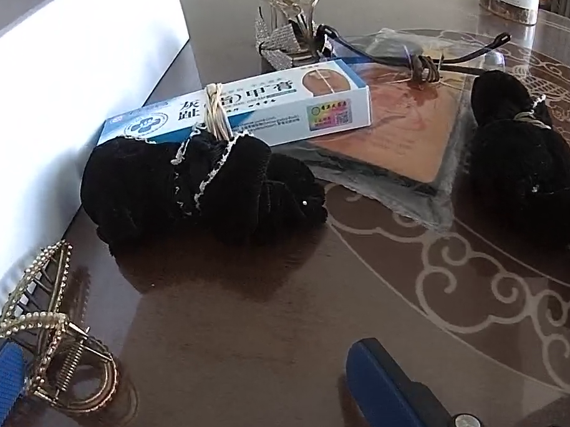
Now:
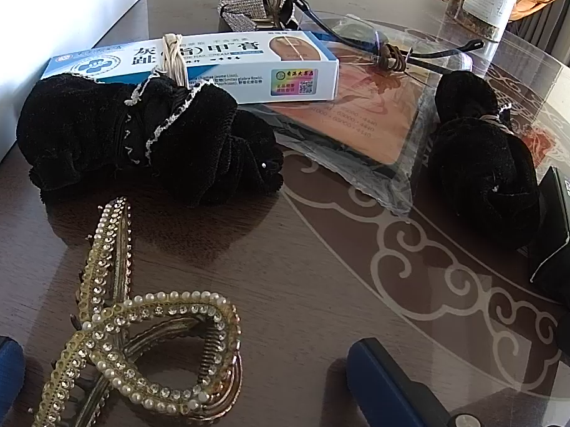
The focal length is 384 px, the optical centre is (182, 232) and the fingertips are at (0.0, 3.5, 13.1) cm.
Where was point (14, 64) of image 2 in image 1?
[75, 129]
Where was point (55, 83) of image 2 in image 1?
[110, 148]
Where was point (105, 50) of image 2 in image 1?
[154, 107]
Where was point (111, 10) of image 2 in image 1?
[157, 63]
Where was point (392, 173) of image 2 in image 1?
[433, 190]
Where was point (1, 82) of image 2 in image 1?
[63, 149]
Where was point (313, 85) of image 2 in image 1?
[349, 115]
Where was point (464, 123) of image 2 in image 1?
[497, 126]
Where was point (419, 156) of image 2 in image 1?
[460, 166]
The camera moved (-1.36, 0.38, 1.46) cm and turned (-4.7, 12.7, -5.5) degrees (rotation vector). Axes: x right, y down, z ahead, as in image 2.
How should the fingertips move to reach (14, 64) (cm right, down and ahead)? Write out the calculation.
In image 1: (75, 129)
Lens distortion: too large to triangulate
Depth by eye ≈ 15.9 cm
Right of the camera ≈ -8.0 cm
Down from the camera ≈ -8.0 cm
Offset = (right, down, depth) - fingertips = (-8.0, -8.0, 15.9) - (0.0, 3.5, 13.1) = (-8.0, -11.5, 2.8) cm
If I closed now, would that point be between the fingertips? no
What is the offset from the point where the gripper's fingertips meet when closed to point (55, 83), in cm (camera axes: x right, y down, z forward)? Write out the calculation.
In image 1: (110, 148)
Lens distortion: too large to triangulate
Depth by eye ≈ 14.0 cm
Right of the camera ≈ -5.1 cm
Down from the camera ≈ -6.0 cm
Offset = (right, down, depth) - fingertips = (-5.1, -6.0, 14.0) - (0.0, 3.5, 13.1) = (-5.1, -9.5, 0.9) cm
If I closed now, would that point be between the fingertips? no
